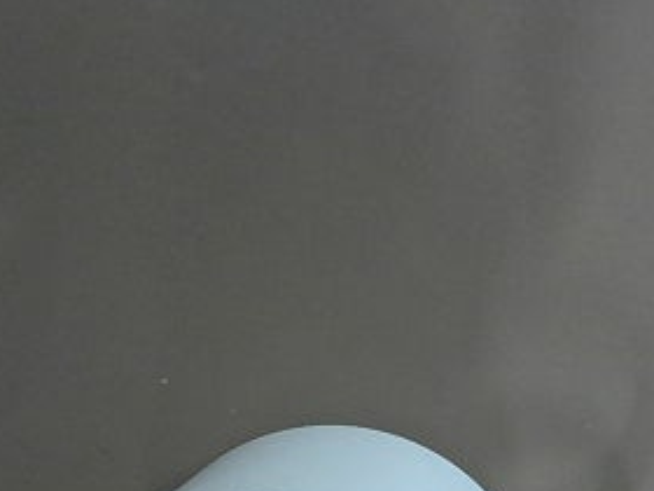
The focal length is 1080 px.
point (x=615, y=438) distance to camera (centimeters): 24.8
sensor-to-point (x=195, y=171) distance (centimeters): 26.4
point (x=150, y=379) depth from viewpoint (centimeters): 26.8
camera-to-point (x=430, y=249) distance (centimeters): 25.5
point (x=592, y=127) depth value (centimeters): 24.7
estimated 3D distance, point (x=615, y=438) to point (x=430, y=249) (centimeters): 6.2
